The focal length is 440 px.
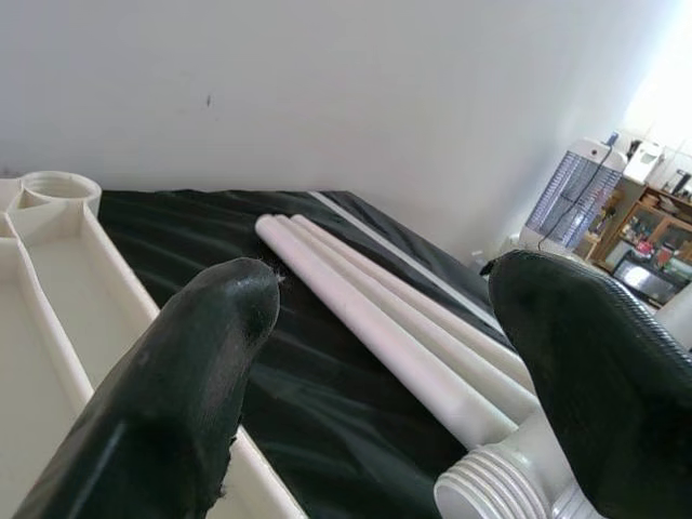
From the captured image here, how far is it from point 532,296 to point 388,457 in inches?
9.57

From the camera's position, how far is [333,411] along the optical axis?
0.307 meters

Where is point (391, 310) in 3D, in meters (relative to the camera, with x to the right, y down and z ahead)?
(0.037, 0.046, 0.384)

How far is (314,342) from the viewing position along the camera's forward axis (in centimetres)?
36.5

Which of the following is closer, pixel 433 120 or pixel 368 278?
pixel 368 278

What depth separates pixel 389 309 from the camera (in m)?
0.385

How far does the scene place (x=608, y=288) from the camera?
72 millimetres

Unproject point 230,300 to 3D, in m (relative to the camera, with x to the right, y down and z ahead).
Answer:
(-0.021, 0.007, 0.077)

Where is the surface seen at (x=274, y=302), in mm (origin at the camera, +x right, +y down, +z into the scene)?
(-17, 10, 97)

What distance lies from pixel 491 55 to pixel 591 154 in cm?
58.0

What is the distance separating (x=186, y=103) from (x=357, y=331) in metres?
0.372

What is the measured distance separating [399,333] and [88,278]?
247 millimetres

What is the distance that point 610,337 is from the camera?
66 millimetres

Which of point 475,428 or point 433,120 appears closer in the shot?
point 475,428

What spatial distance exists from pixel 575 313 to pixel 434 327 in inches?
12.08

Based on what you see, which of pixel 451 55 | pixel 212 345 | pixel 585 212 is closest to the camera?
pixel 212 345

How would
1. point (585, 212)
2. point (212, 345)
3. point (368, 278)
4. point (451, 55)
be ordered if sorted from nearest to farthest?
point (212, 345)
point (368, 278)
point (451, 55)
point (585, 212)

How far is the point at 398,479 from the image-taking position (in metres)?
0.273

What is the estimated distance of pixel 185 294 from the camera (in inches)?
2.96

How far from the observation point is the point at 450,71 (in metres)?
0.818

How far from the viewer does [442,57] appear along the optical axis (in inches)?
31.31

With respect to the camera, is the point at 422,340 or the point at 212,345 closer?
the point at 212,345

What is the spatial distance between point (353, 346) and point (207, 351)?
0.315 m
